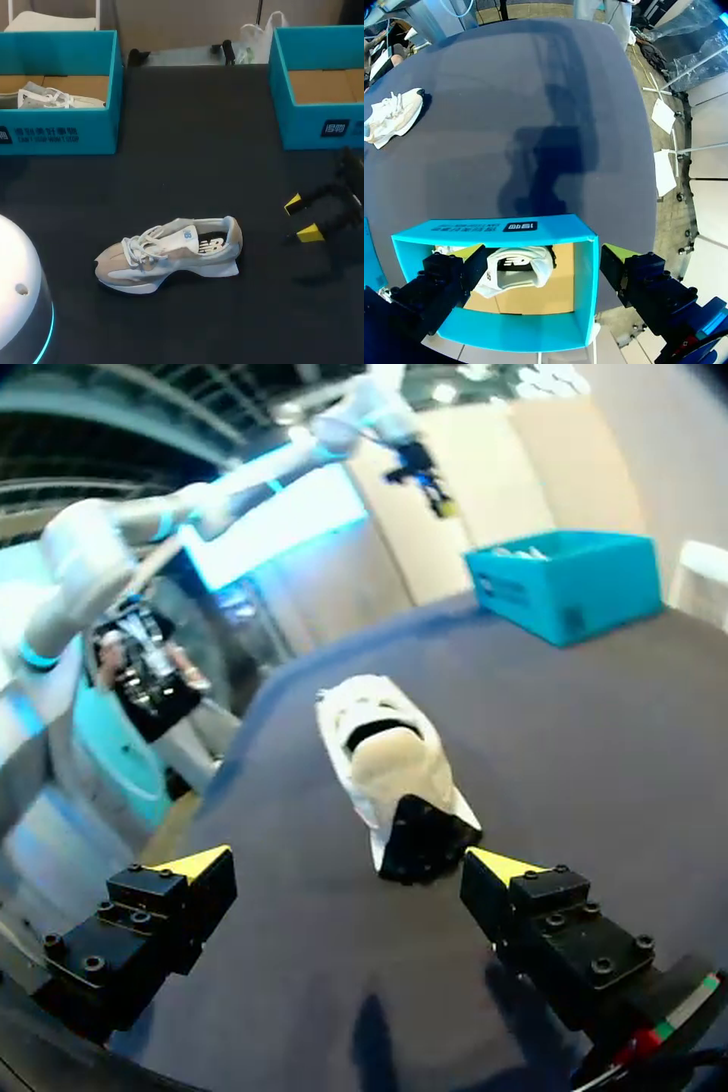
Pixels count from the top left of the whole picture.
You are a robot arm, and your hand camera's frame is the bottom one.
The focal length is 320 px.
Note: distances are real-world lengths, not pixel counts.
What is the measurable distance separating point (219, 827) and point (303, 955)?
0.26 meters

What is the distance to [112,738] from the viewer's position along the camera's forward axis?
1878 mm

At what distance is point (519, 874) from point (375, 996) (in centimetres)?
16.6

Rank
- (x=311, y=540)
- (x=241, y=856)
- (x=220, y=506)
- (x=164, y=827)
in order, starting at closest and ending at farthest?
(x=241, y=856) → (x=220, y=506) → (x=311, y=540) → (x=164, y=827)

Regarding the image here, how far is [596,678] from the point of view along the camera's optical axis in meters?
0.33

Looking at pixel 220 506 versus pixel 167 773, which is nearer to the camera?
pixel 220 506

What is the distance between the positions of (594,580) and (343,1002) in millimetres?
602

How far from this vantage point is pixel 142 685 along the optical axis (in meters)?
1.13

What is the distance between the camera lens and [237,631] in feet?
7.26

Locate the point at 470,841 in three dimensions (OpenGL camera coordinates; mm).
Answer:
(85, -88, -231)

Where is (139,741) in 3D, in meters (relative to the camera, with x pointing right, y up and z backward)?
(-1.803, -0.092, -2.103)

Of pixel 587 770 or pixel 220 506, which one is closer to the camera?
pixel 587 770

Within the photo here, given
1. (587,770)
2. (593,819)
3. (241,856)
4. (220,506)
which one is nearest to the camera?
(593,819)

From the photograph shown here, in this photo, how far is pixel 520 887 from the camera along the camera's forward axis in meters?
0.07

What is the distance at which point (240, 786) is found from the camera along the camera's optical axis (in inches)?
18.78

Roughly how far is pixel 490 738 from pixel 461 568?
2048 mm

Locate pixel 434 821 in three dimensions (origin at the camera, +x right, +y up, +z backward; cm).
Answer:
(4.8, -6.3, -20.6)

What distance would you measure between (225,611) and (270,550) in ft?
2.45

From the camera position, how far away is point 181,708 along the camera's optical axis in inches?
49.75

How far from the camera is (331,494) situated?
1.48 meters

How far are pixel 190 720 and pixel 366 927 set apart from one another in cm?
138.8

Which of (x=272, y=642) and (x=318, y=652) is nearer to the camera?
(x=318, y=652)

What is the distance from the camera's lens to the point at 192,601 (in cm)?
209.3
